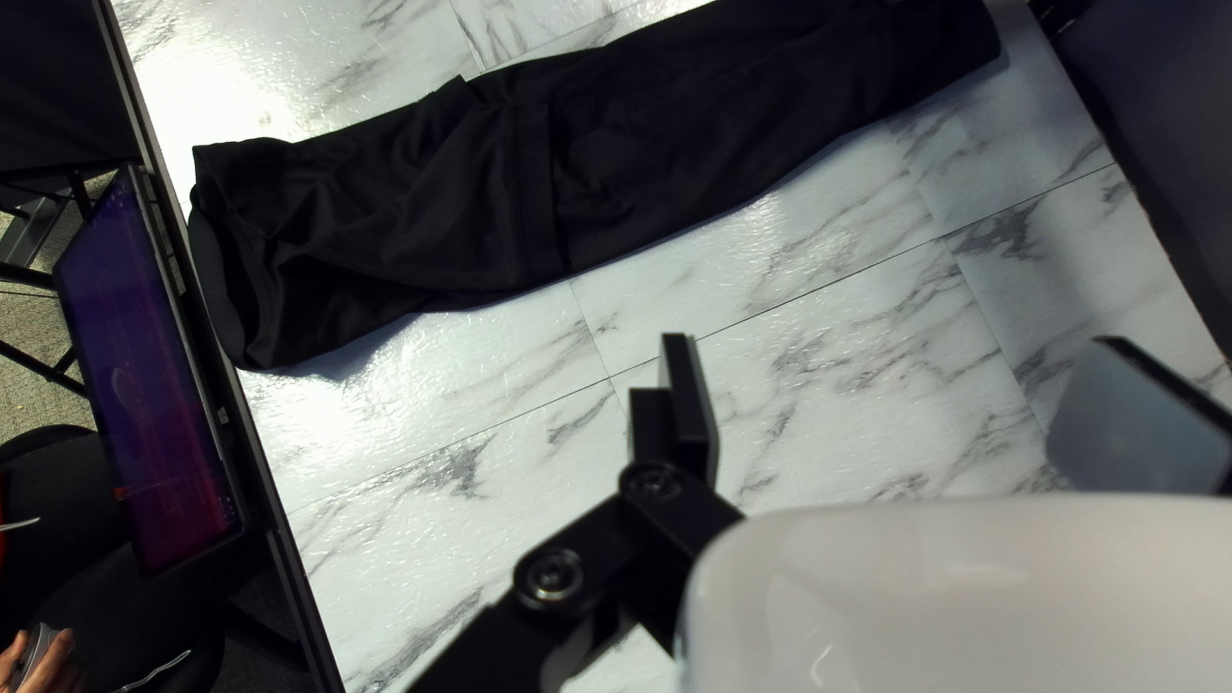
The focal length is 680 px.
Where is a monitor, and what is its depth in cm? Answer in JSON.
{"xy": [149, 373], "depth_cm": 63.5}
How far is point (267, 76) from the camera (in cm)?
63.9
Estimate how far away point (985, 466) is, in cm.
54.6
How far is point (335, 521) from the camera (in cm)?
58.4
